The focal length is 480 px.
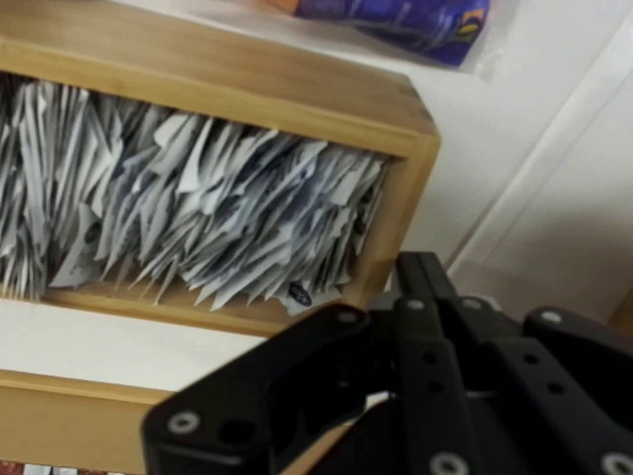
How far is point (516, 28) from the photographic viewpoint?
0.180 meters

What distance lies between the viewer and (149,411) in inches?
3.55

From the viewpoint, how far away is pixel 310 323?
0.389ft

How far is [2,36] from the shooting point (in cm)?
11.8

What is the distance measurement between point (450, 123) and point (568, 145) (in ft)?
0.175

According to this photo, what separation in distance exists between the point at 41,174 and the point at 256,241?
0.065m

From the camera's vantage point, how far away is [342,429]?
119mm

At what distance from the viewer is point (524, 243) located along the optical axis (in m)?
0.233

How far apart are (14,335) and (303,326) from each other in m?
0.220

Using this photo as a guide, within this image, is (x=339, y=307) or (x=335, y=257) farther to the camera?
(x=335, y=257)

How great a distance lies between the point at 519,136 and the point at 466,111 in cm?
2.7

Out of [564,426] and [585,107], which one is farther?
[585,107]

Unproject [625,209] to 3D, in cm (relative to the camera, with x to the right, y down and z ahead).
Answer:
(14.4, -1.3, 22.4)

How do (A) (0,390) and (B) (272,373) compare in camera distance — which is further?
(A) (0,390)

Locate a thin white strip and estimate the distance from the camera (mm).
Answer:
[558,142], 205 mm

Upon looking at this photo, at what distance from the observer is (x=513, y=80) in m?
0.191

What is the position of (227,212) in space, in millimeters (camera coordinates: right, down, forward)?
(-28, -8, 153)

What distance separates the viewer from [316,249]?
0.525 ft
